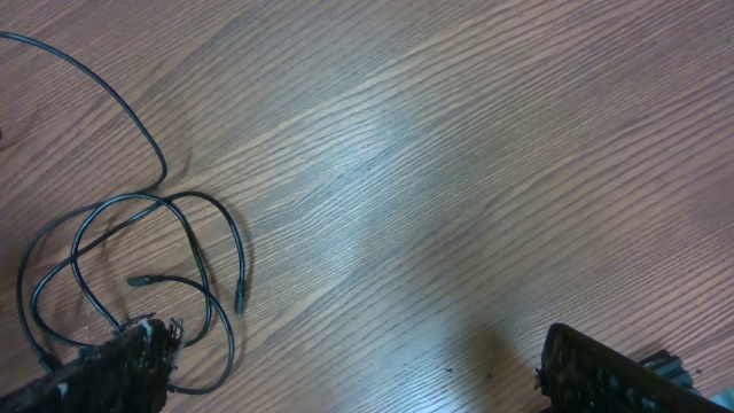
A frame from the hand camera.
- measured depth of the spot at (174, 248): 37.9cm
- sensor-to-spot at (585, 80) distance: 35.5cm
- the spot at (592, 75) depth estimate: 35.4cm
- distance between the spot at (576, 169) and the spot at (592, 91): 7.6cm
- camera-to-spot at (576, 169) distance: 35.5cm
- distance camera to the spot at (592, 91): 35.4cm
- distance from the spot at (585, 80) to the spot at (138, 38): 45.1cm
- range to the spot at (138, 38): 38.2cm
